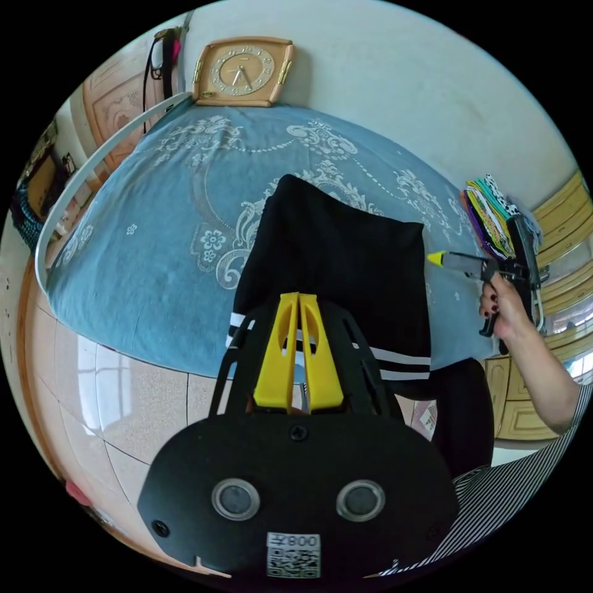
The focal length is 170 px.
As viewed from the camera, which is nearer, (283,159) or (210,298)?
(210,298)

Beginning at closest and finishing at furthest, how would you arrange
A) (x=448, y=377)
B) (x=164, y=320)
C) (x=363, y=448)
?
(x=363, y=448)
(x=164, y=320)
(x=448, y=377)

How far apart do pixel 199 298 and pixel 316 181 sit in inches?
14.26

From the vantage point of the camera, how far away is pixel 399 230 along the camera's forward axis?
33.7cm

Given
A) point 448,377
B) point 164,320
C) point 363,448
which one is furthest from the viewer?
point 448,377

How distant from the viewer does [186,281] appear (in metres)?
0.234

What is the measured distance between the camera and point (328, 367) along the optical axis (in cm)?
7.4

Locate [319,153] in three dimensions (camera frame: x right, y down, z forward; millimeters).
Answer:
(54, -436, 394)

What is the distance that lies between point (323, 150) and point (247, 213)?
0.364m

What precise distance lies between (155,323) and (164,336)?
0.026m

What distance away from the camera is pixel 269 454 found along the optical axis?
0.040 metres

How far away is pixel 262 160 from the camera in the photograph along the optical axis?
1.105 feet

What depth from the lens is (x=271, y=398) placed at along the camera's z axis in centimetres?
6.1

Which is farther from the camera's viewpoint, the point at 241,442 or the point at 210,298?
the point at 210,298

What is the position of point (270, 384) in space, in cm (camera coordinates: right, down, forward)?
(-1.3, 3.4, 6.7)

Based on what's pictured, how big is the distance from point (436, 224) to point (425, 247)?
176 mm

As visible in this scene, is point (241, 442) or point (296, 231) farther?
point (296, 231)

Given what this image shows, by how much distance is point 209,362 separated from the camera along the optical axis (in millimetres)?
218

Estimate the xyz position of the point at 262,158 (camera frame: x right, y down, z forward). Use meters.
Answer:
(-0.096, -0.361, 0.339)

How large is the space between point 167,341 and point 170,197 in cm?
29.0

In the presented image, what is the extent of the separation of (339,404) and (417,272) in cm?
37.1

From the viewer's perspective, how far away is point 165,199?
0.838ft

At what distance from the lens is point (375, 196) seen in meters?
0.396
